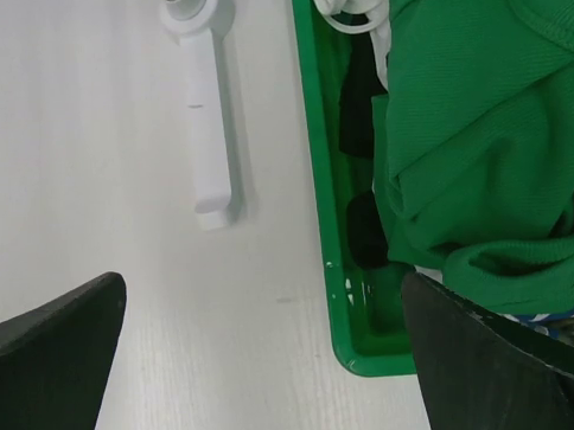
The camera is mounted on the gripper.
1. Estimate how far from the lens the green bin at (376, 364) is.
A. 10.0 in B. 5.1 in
A
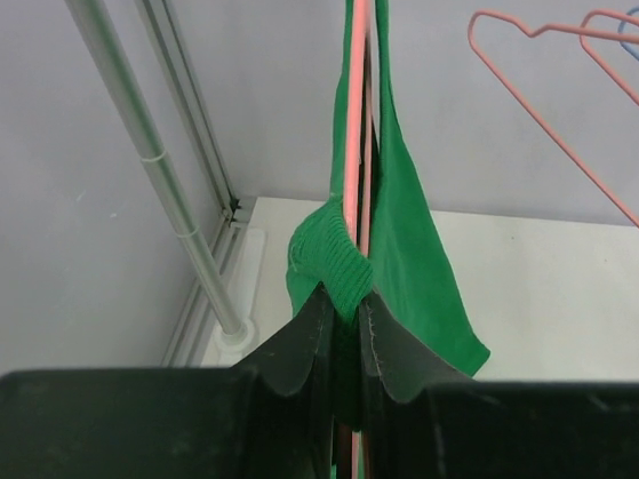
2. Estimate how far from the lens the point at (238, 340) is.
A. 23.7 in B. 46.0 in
A
